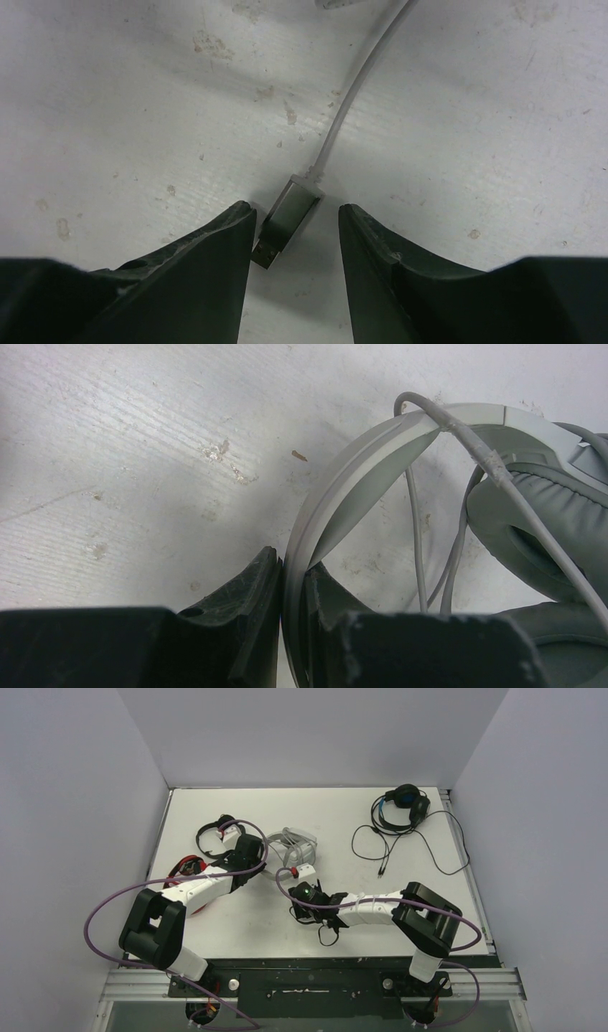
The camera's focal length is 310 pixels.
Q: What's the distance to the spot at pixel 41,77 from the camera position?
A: I'd say 15.7 cm.
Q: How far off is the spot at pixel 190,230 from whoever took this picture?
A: 15.9 cm, roughly.
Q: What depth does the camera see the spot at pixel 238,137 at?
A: About 15.4 cm from the camera.
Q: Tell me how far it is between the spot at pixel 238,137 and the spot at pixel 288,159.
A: Around 2.7 cm.
